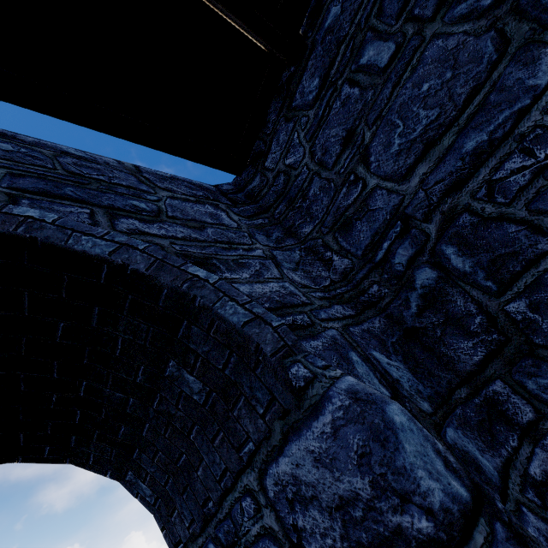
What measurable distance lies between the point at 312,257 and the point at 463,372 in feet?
5.40

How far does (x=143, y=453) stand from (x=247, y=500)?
1.07 m

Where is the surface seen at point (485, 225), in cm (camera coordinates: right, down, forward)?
(160, -37, 207)

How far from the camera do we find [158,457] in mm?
2057

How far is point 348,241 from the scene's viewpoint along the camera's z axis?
2873 millimetres

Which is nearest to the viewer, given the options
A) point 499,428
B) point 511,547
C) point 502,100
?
point 511,547

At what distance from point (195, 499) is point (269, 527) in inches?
29.8

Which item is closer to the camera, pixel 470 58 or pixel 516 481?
pixel 516 481

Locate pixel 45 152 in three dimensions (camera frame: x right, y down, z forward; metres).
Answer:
(-2.01, -1.07, 2.41)

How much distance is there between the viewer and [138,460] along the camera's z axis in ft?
7.14

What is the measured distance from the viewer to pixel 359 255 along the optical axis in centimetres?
278

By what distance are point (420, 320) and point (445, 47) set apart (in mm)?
2269

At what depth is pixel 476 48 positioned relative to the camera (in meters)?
2.11

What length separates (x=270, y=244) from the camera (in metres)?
2.99

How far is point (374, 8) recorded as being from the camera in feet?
8.79

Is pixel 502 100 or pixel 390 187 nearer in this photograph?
pixel 502 100

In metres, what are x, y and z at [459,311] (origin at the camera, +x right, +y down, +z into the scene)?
(1.48, 0.30, 2.19)

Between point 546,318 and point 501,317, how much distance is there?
9.3 inches

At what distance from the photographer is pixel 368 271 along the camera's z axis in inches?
105

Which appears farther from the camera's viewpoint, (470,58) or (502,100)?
(470,58)

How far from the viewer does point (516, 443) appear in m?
1.77

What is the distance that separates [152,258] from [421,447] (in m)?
1.62

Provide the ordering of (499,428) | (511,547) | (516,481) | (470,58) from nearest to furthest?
1. (511,547)
2. (516,481)
3. (499,428)
4. (470,58)
